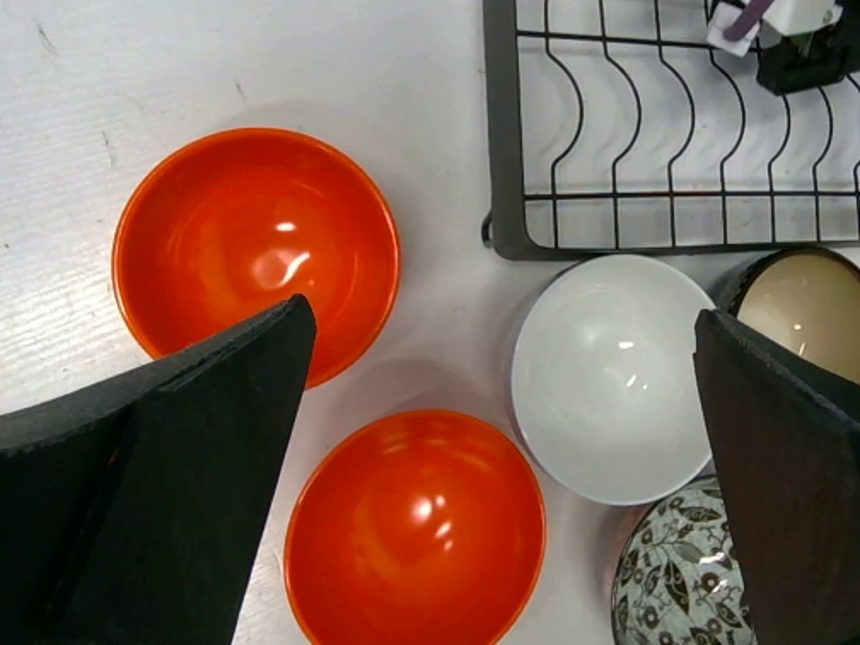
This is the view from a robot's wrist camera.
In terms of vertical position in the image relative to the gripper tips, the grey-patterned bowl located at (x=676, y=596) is further down.
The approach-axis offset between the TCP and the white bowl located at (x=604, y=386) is 3.8 inches.
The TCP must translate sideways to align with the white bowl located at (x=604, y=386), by 1.9 inches to the right.
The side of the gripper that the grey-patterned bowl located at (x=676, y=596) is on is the right.
